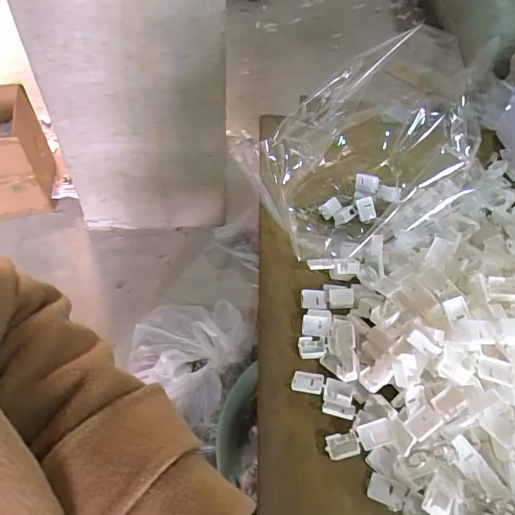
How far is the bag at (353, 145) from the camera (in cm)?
48.1
